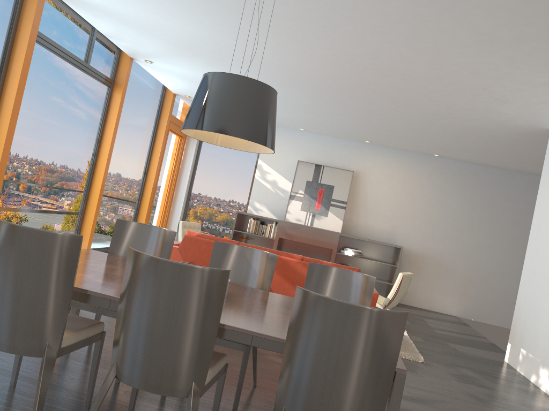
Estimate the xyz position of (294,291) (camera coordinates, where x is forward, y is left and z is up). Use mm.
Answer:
(5378, -221, -1026)

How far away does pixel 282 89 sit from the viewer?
7.25 metres

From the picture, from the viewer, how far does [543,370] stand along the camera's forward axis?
17.0 feet

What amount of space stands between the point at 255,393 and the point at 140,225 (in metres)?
1.49

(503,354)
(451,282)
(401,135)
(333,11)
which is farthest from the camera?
(451,282)

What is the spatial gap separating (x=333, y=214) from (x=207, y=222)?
111 inches

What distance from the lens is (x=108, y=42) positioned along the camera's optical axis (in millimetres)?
6951

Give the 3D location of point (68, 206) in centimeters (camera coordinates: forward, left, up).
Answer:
(683, 296, -8)

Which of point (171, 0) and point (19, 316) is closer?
point (19, 316)

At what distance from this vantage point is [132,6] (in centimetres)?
519

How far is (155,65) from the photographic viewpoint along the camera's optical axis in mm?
7435

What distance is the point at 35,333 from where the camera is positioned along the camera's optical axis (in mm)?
2123

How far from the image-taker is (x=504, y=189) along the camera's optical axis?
9712 millimetres

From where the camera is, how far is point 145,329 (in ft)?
6.57

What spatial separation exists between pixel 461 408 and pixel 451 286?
6.15 m

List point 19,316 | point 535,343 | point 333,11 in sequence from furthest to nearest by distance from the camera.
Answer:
point 535,343 → point 333,11 → point 19,316

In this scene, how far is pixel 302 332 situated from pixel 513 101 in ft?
16.0

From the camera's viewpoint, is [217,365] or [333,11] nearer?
[217,365]

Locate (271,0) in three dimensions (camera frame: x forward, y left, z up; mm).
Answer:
(4323, 27, 1832)

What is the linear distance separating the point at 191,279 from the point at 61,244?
2.05 feet

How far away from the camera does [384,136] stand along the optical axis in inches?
355

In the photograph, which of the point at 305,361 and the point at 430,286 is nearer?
the point at 305,361

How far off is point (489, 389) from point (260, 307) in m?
3.23
